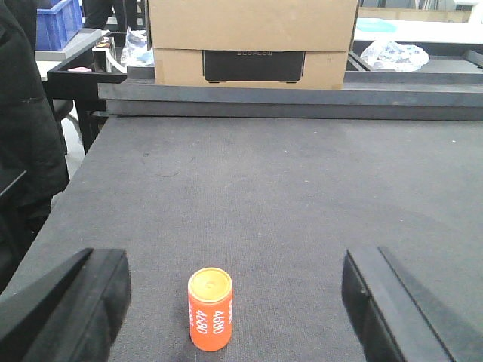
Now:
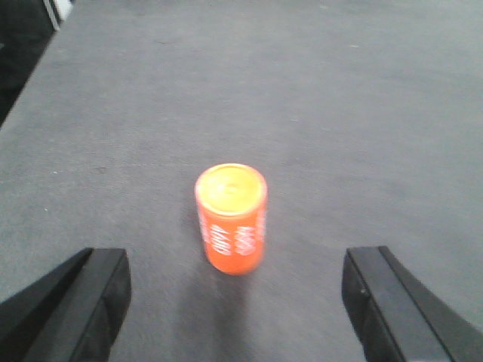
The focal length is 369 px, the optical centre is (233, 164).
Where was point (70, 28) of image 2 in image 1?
[92, 164]
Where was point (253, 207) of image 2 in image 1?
[225, 296]
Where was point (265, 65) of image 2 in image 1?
[239, 195]
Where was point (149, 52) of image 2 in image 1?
[153, 183]
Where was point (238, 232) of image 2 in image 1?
[214, 316]
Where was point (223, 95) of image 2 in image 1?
[207, 217]
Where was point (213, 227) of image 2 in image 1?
[197, 312]
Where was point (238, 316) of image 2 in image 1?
out of view
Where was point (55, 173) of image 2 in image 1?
hidden
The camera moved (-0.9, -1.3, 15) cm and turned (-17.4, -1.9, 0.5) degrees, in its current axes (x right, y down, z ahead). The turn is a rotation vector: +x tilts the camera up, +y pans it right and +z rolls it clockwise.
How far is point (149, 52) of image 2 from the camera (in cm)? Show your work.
In image 1: (153, 183)
Lens distortion: small
Without the rotation = (153, 183) rotated by (17.4, 1.9, -0.5) degrees = (163, 70)
Disparity in y = 70 - 52 = 18 px
Pixels from centre = 70 - 164 = -94 px
Depth = (focal length * move down - pixels from centre * move ahead) / disparity = (369 * (-1.3) - (-94) * 15) / 18 = (-479.7 - (-1410)) / 18 = 930.3 / 18 = 51.7 cm
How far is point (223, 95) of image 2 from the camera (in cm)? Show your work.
In image 1: (207, 217)
Lens distortion: small
Without the rotation = (207, 217) rotated by (17.4, 1.9, -0.5) degrees = (219, 104)
Disparity in y = 104 - 95 = 9 px, too small to triangulate
Estimated depth: about 45.3 cm
